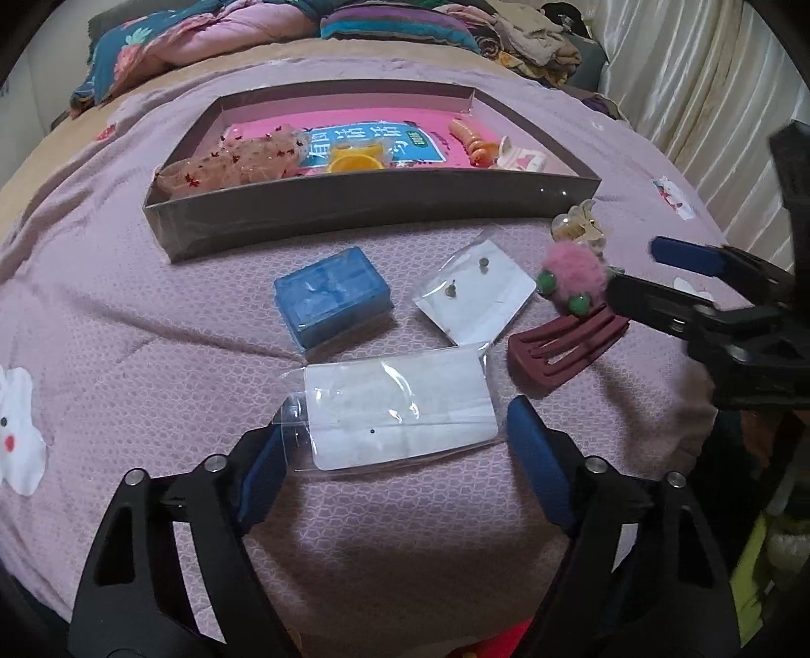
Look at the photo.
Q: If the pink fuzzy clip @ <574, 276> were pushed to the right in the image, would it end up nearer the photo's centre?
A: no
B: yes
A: A: no
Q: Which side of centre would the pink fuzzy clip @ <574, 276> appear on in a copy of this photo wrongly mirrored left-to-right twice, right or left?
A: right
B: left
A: A: right
